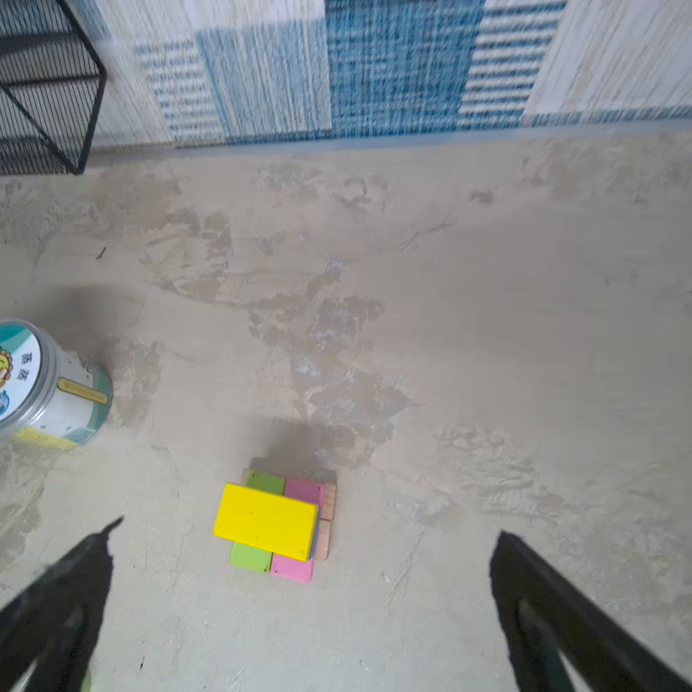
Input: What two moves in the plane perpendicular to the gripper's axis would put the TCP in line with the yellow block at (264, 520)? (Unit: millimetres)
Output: The sideways and vertical offset from the gripper's axis to the yellow block at (264, 520) is 21 mm to the left and 113 mm down.
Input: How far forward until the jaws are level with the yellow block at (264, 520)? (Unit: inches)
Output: Approximately 4.2 in.
